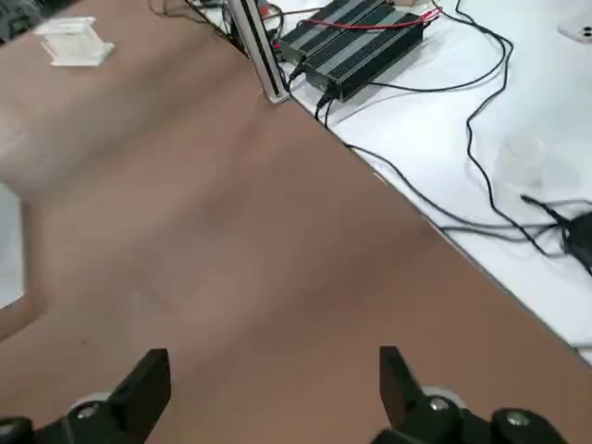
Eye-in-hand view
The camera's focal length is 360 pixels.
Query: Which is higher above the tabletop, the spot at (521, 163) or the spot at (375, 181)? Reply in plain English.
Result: It's the spot at (521, 163).
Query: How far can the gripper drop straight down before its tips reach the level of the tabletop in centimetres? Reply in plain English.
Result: The drop is 35.1 cm.
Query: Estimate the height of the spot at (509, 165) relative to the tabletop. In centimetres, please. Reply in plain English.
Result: Its height is 3.3 cm.
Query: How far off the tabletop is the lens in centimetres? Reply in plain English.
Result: It's 50.5 cm up.
